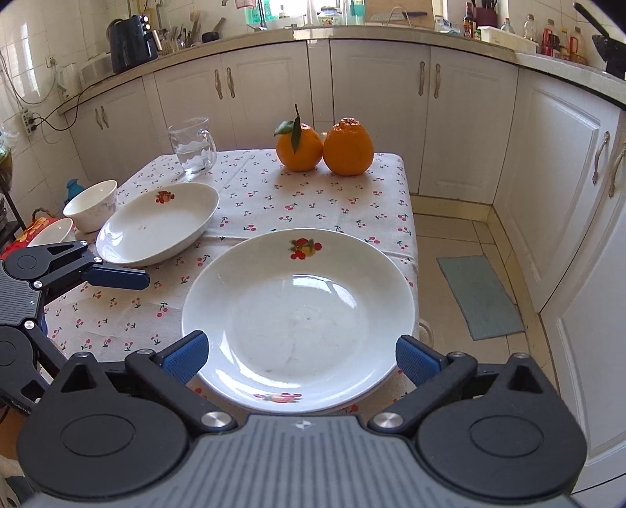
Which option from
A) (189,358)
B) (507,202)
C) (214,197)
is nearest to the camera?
(189,358)

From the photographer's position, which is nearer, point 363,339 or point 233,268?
point 363,339

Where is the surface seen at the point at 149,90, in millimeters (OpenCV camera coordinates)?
(-747, -868, 1079)

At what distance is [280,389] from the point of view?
192 millimetres

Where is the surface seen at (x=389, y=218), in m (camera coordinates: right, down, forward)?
(0.109, -0.063, 0.352)

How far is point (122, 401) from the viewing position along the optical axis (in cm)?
5.3

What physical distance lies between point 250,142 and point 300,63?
432 millimetres

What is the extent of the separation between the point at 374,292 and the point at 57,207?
198.7cm

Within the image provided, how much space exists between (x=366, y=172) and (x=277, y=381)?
1.206 ft

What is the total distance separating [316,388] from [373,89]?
3.626 ft

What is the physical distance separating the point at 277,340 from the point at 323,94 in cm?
107.3

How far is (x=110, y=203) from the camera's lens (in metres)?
0.385

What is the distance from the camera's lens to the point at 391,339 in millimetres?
201

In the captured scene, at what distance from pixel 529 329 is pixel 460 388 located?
0.979 meters

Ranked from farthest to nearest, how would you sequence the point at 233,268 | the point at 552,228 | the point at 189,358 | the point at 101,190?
1. the point at 552,228
2. the point at 101,190
3. the point at 233,268
4. the point at 189,358

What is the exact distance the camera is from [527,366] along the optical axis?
71 millimetres

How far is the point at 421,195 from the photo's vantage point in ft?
3.962

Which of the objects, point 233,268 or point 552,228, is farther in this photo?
point 552,228

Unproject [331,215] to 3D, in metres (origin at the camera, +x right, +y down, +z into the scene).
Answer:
(0.036, -0.067, 0.365)

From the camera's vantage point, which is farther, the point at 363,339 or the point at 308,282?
the point at 308,282

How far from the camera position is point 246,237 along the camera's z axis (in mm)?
339

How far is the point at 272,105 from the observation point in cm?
107.3

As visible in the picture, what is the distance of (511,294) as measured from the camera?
2.894 feet
